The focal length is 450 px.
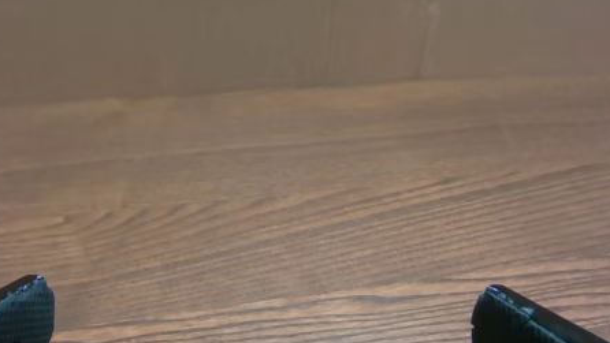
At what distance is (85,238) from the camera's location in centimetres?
34.9

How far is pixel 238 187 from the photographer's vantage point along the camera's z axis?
42.2 cm

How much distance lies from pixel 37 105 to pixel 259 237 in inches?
15.04

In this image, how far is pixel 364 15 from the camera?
0.600 meters

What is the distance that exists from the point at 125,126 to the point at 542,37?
24.44 inches

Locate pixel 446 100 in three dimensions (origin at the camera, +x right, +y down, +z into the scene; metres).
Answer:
(0.194, -0.099, 0.626)

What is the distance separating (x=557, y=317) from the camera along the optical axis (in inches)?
3.19

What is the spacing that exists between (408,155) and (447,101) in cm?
17.2

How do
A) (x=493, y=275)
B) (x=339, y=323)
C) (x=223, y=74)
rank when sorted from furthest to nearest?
(x=223, y=74), (x=493, y=275), (x=339, y=323)

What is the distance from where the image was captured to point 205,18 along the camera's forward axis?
54.5cm

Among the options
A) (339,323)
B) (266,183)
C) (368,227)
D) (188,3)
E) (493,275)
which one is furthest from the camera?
(188,3)

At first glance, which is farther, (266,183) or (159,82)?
(159,82)

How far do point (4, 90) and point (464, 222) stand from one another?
55.5 cm

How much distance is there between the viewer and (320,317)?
0.305m

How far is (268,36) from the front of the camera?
580 millimetres

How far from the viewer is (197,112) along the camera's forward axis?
1.814 feet

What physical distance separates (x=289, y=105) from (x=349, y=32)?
0.445ft

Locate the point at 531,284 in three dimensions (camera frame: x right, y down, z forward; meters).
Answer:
(0.165, 0.082, 0.344)

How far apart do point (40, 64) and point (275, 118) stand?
0.996 feet

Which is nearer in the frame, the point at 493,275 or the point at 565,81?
the point at 493,275

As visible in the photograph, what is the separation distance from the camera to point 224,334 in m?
0.288

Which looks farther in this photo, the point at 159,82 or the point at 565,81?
the point at 565,81

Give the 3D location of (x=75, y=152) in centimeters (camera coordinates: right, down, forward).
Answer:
(-24.7, -2.0, 45.8)
